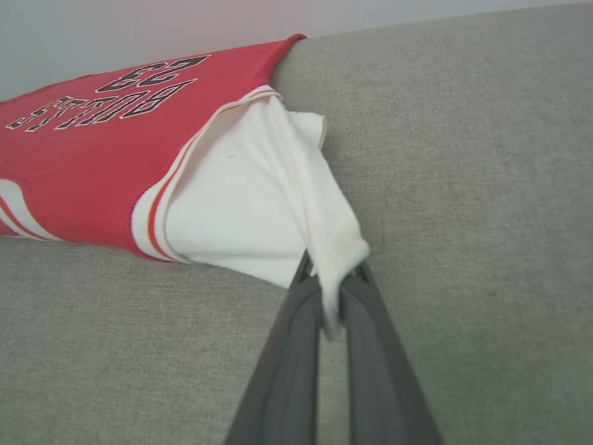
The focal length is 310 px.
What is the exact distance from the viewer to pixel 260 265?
12.7cm

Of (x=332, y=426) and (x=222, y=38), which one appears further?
(x=222, y=38)

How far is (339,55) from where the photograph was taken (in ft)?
0.82

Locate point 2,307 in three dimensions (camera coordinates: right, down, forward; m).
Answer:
(-0.172, 0.050, 0.186)

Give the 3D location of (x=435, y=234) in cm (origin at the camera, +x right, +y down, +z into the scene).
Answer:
(6.8, 0.6, 14.0)

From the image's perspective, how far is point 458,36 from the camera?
23.0 cm

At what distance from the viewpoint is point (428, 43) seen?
23.1cm

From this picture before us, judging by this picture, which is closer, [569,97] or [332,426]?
[332,426]

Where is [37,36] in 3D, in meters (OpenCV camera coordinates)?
(-0.415, -0.298, 0.498)

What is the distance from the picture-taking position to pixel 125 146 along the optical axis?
195 mm

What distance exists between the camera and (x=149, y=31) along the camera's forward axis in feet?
1.53

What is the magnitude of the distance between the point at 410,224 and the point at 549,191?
0.240 feet

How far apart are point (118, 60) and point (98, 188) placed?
1.535 ft

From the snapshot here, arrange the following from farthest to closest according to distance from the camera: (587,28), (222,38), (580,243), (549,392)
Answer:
(222,38) > (587,28) > (580,243) > (549,392)

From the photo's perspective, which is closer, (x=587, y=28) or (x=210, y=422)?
(x=210, y=422)

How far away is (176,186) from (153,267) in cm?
5.6

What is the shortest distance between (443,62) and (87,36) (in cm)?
54.4

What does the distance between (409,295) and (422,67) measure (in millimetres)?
175

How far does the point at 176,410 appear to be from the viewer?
0.13m

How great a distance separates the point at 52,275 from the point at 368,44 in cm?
28.1

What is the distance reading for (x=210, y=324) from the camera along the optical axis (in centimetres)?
14.6

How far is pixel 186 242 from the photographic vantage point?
132mm

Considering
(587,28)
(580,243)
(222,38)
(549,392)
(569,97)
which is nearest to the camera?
(549,392)
